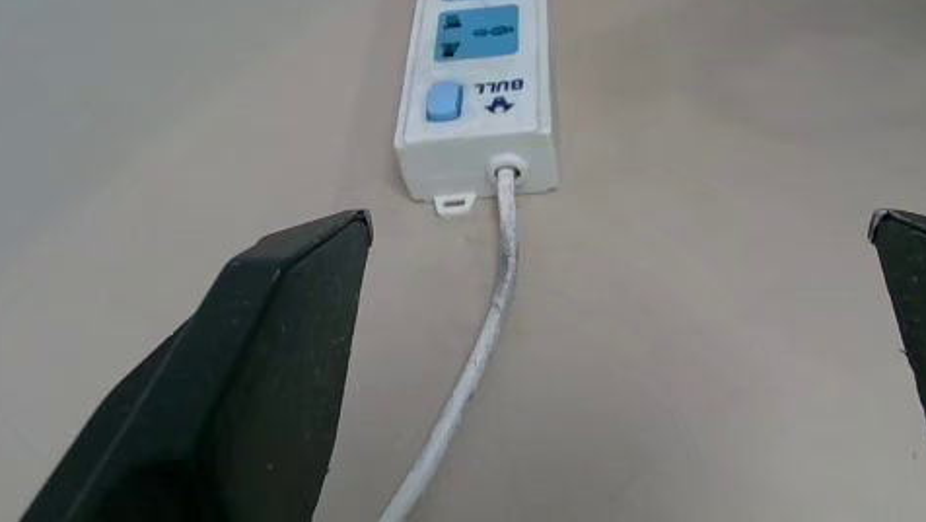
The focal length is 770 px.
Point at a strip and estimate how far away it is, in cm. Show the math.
Position in the image: (475, 45)
Opposite edges: (405, 60), (549, 51)
Size in the image = √((549 − 405)² + (60 − 51)²) = 144 px
Real size ≈ 5.7 cm
Depth = focal length × real size / size in the image = 770 × 5.7 / 144 = 30.5 cm
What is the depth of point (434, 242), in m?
0.291
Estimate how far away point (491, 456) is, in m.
0.236
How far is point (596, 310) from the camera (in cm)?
26.7
